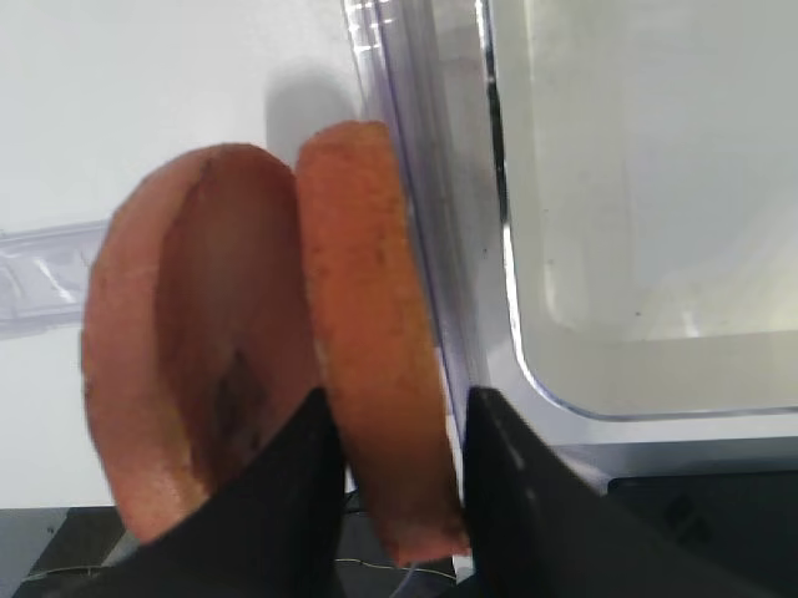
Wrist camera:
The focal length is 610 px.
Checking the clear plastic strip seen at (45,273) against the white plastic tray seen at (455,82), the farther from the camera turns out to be the clear plastic strip.
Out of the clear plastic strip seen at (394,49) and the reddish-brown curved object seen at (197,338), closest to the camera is the reddish-brown curved object.
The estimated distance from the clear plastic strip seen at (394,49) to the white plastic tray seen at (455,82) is 1.8 cm.
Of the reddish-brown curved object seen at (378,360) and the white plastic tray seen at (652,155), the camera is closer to the reddish-brown curved object.
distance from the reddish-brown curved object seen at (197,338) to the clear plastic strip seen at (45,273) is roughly 13.2 cm
